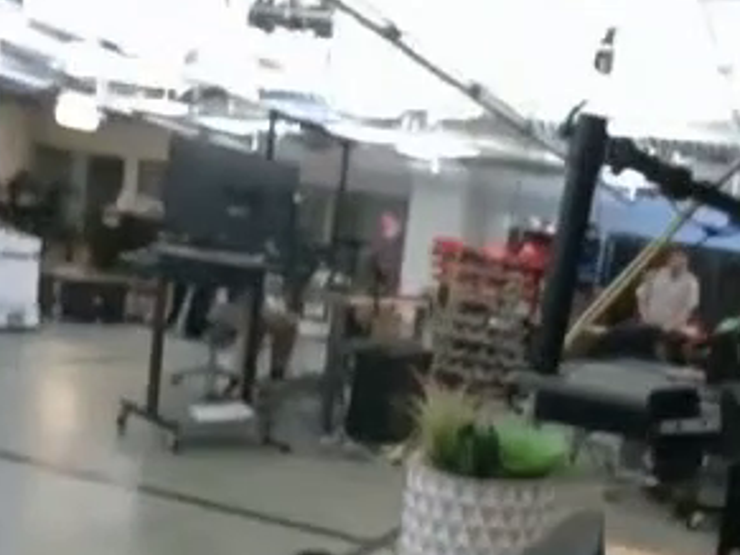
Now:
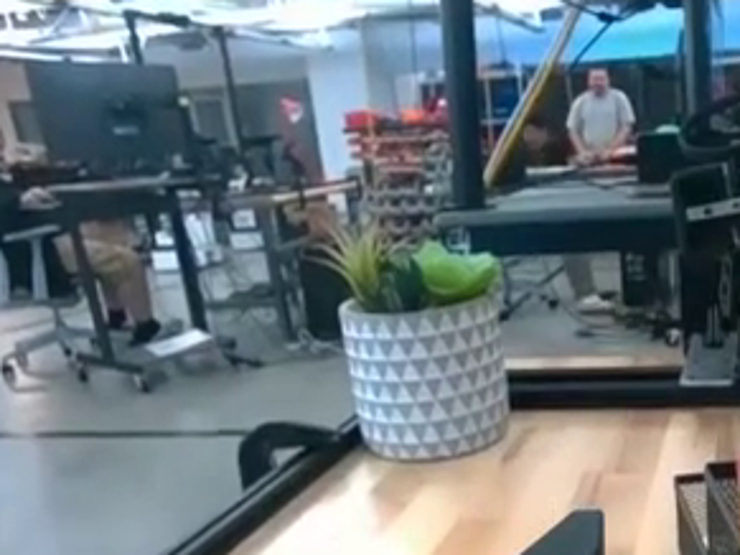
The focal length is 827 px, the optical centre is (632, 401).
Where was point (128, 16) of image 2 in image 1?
[272, 114]
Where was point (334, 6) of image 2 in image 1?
[452, 143]
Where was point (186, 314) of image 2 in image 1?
[236, 386]
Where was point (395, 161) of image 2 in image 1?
[469, 290]
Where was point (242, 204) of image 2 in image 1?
[318, 298]
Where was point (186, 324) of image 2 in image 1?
[233, 395]
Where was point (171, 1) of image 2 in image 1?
[312, 108]
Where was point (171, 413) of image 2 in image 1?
[193, 479]
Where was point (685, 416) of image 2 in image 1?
out of view
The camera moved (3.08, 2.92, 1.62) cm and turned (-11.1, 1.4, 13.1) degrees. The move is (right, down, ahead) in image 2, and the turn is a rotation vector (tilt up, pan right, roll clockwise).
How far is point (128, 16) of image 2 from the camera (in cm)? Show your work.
Same point in image 1: (272, 114)
Lens distortion: too large to triangulate
Depth ≈ 396.7 cm
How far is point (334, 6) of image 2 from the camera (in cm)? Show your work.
Same point in image 1: (452, 143)
Lens distortion: small
Corrected for the turn = (452, 143) rotated by (11.1, -1.4, -13.1) degrees = (338, 9)
Shift in x = 338 - 334 = 4 px, too small to triangulate
Depth ≈ 408.8 cm
